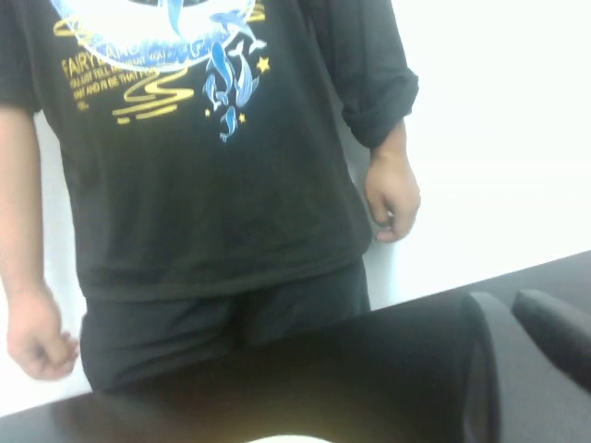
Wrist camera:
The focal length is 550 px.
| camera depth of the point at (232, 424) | 19 inches |
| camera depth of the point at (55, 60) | 22 inches |
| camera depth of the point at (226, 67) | 22 inches |
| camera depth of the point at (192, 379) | 22 inches |
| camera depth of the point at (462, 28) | 28 inches |
